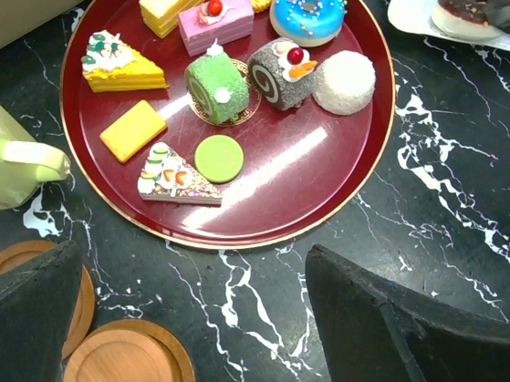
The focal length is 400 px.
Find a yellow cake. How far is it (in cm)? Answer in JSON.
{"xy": [118, 70], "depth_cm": 34.8}
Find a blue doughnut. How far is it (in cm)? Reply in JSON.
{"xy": [308, 5], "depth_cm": 36.2}
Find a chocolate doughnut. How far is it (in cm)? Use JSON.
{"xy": [459, 16], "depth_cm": 34.6}
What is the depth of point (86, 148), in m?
0.37
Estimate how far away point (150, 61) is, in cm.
38.4
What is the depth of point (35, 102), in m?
0.38
